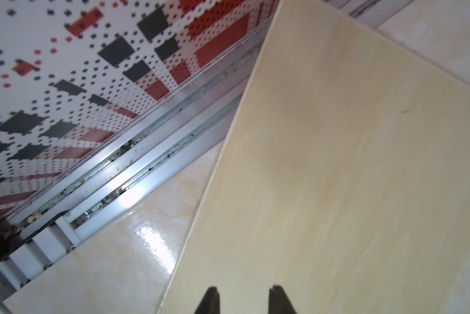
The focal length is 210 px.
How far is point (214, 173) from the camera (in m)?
0.218
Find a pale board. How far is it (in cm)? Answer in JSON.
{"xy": [367, 151], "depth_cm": 22.6}
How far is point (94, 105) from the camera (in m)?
0.180
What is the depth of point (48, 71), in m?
0.124
